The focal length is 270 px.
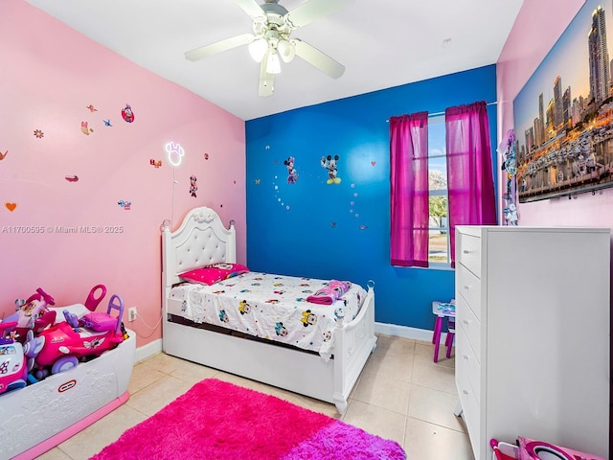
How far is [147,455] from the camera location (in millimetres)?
1464

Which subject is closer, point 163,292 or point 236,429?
point 236,429

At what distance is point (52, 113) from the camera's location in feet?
6.34

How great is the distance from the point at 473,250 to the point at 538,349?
0.44m

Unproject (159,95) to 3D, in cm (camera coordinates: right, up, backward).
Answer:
(-147, 135, -266)

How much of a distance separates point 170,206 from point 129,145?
2.21ft

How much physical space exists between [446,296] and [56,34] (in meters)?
4.00

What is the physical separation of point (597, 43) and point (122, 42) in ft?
9.78

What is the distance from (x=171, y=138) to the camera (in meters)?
2.78

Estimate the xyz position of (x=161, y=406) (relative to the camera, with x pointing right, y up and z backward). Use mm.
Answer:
(-1022, -1245, -1869)

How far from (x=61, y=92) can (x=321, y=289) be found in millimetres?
2489

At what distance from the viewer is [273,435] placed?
1.60 m

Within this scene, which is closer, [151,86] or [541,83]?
[541,83]

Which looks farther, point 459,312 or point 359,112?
point 359,112

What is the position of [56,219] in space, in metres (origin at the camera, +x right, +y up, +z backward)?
(-1.85, 0.07, -1.97)

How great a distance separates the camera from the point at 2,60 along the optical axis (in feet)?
5.60

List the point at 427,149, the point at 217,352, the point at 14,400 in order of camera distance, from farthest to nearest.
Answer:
the point at 427,149 → the point at 217,352 → the point at 14,400

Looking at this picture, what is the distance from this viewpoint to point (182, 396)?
1.96 m

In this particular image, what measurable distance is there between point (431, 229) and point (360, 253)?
811 mm

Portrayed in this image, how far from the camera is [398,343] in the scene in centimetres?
278

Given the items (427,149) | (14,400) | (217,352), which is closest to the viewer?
(14,400)

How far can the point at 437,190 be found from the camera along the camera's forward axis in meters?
2.82

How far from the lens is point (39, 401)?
1.48 m
